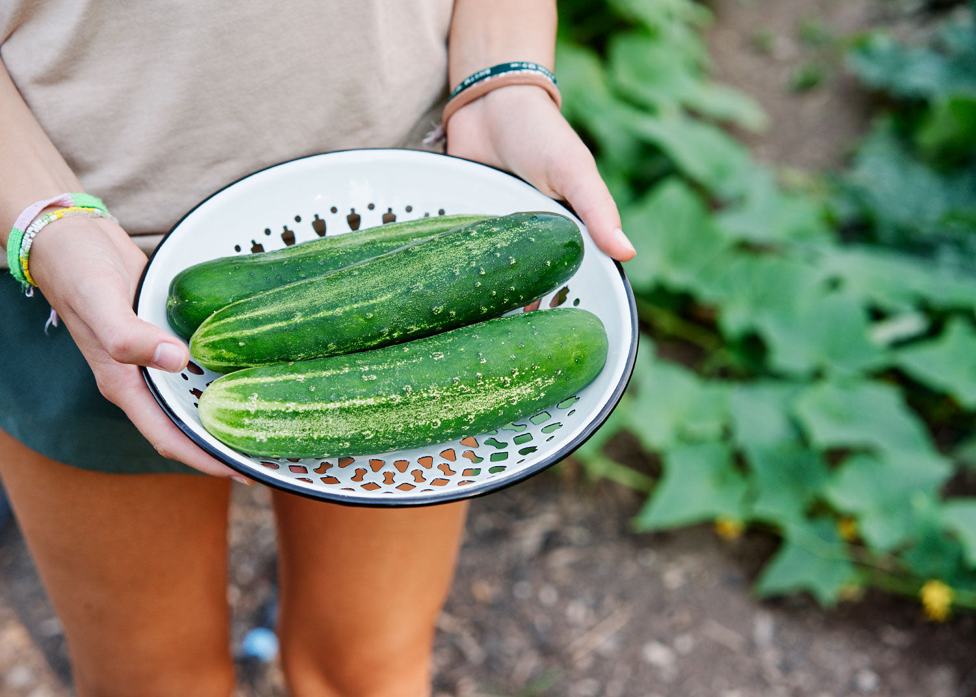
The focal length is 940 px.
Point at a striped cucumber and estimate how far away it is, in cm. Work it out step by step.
Pixel: (407, 390)
Edges: (208, 427), (606, 349)
Size in the image = √((606 − 208)² + (427 − 349)²) = 406 px
Actual size ≈ 20.2 cm
Depth = focal length × actual size ÷ size in the image = 940 × 20.2 ÷ 406 = 46.8 cm
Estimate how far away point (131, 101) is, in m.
0.47
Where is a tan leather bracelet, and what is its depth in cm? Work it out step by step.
Pixel: (497, 84)
Edges: (444, 107), (550, 80)
Size in the image = √((550 − 444)² + (107 − 80)²) = 109 px
Actual size ≈ 6.3 cm
Depth = focal length × actual size ÷ size in the image = 940 × 6.3 ÷ 109 = 54.3 cm
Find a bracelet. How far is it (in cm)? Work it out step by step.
Pixel: (501, 80)
Edges: (448, 95), (552, 73)
Size in the image = √((552 − 448)² + (95 − 73)²) = 106 px
Actual size ≈ 6.1 cm
Depth = focal length × actual size ÷ size in the image = 940 × 6.1 ÷ 106 = 54.1 cm
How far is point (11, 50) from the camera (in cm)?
45.4
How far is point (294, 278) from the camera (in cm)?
51.1
